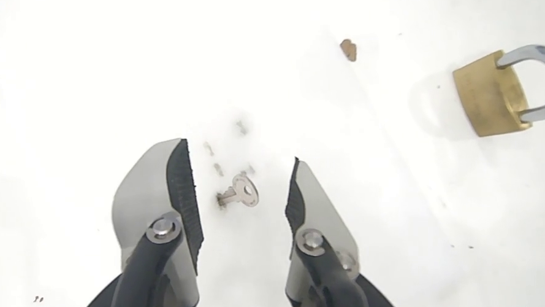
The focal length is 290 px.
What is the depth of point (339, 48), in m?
0.181
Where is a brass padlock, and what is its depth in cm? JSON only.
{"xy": [494, 102], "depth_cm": 15.6}
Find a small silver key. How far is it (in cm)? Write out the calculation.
Location: (243, 194)
Opposite edges: (222, 207), (254, 184)
Size in pixels = sqrt((254 - 222)^2 + (207 - 184)^2) = 39 px
Real size: about 2.5 cm
Depth = focal length * real size / size in pixels = 290 * 2.5 / 39 = 18.6 cm
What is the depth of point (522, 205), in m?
0.180
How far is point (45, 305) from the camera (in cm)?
18.8
